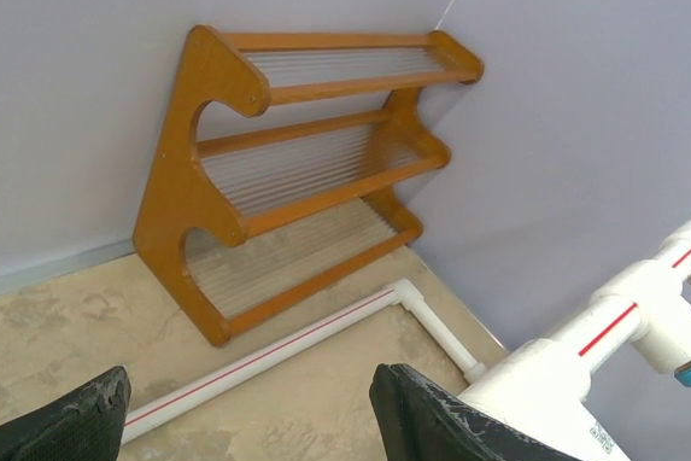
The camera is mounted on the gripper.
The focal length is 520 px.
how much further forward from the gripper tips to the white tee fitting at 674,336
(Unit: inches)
3.4 inches
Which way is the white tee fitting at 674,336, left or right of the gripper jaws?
right
